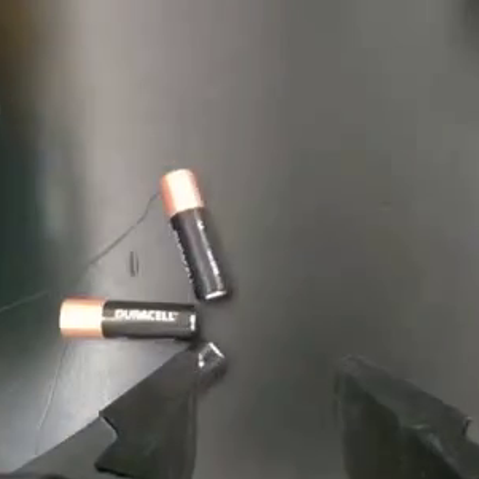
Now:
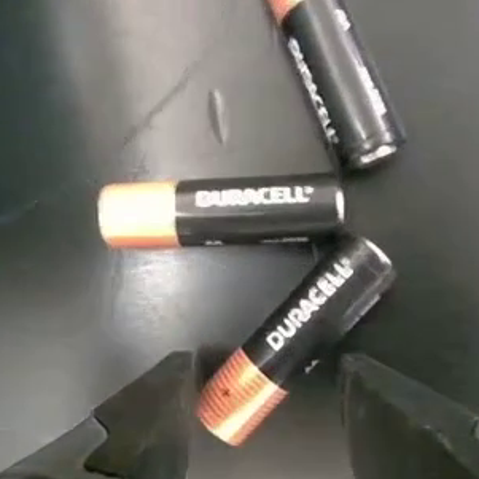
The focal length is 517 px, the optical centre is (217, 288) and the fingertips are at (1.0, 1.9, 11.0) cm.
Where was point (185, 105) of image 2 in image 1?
[115, 256]
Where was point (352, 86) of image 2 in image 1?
[203, 258]
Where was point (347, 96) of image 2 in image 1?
[200, 263]
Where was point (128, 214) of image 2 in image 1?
[76, 316]
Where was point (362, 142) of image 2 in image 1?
[206, 287]
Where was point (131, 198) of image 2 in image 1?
[79, 307]
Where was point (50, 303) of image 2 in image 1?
[18, 367]
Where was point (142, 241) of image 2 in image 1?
[82, 332]
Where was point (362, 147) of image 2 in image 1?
[206, 290]
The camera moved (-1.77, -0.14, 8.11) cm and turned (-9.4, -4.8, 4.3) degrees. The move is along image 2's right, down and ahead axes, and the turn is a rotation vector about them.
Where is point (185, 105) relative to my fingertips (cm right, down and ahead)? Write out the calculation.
Match in image 1: (115, 256)
Lens distortion: small
Without the rotation = (115, 256) rotated by (9.4, 4.8, -4.3) degrees = (152, 177)
Shift in y = 177 − 105 = 72 px
Pixels from centre = 177 − 288 = -111 px
Depth = (focal length × move down − pixels from centre × move ahead) / shift = (517 × (-0.14) − (-111) × 8.11) / 72 = (-72.38 − (-900.21)) / 72 = 827.83 / 72 = 11.5 cm
Right of the camera = (x − centre x) × depth / focal length = (185 − 217) × 11.5 / 517 = -0.7 cm
Down from the camera = (y − centre y) × depth / focal length = (105 − 288) × 11.5 / 517 = -4.1 cm
Offset = (right, down, depth) − fingertips = (-0.7, -4.1, 11.5) − (1.0, 1.9, 11.0) = (-1.7, -6.0, 0.5) cm
Between the fingers? no
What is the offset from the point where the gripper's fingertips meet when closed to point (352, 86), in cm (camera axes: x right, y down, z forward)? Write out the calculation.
Match in image 1: (203, 258)
Lens distortion: small
Without the rotation = (203, 258) rotated by (9.4, 4.8, -4.3) degrees = (241, 171)
Shift in x = 241 − 352 = -111 px
Pixels from centre = 241 − 217 = 24 px
Depth = (focal length × move right − pixels from centre × move ahead) / shift = (517 × (-1.77) − 24 × 8.11) / (-111) = (-915.09 − 194.64) / (-111) = -1109.73 / (-111) = 10.0 cm
Right of the camera = (x − centre x) × depth / focal length = (352 − 217) × 10.0 / 517 = 2.6 cm
Down from the camera = (y − centre y) × depth / focal length = (86 − 288) × 10.0 / 517 = -3.9 cm
Offset = (right, down, depth) − fingertips = (2.6, -3.9, 10.0) − (1.0, 1.9, 11.0) = (1.6, -5.8, -1.0) cm
Between the fingers? no
